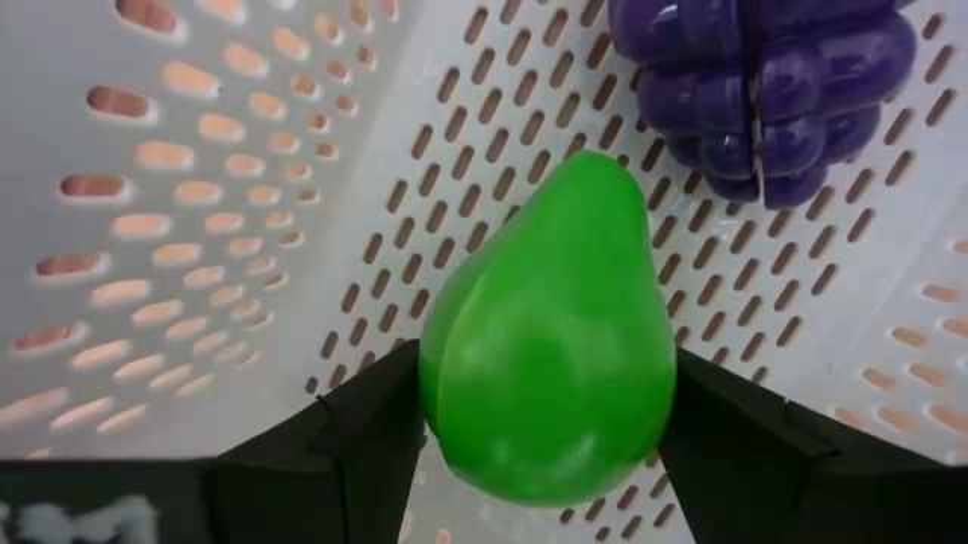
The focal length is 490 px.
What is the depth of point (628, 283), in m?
0.08
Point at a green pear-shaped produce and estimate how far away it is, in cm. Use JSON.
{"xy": [549, 348], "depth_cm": 7.3}
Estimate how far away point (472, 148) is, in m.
0.12
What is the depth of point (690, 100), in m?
0.09
